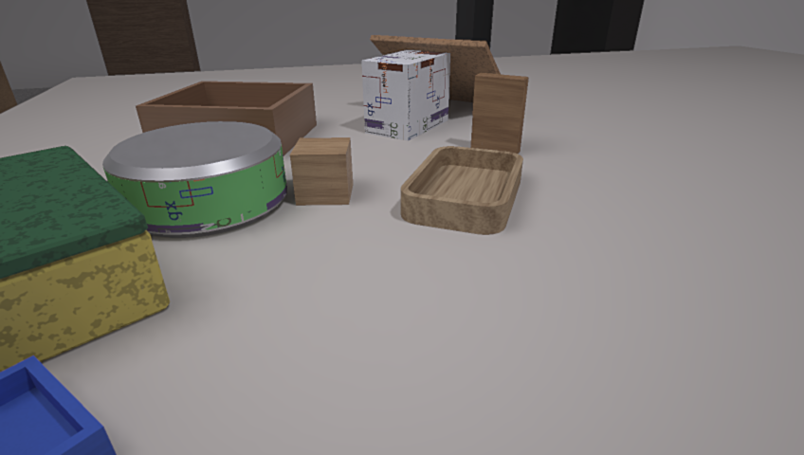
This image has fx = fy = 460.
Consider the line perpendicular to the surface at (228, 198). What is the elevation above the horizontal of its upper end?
around 0°
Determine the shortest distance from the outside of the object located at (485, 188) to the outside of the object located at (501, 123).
around 3.6 cm
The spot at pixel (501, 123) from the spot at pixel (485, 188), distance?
around 7.4 cm
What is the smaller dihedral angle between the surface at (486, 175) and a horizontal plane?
around 0°
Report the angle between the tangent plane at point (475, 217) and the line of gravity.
around 0°
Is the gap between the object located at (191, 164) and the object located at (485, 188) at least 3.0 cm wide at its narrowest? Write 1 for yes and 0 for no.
1
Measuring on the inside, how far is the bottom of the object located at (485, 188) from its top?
around 1.1 cm
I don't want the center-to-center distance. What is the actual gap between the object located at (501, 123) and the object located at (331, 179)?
around 10.0 cm
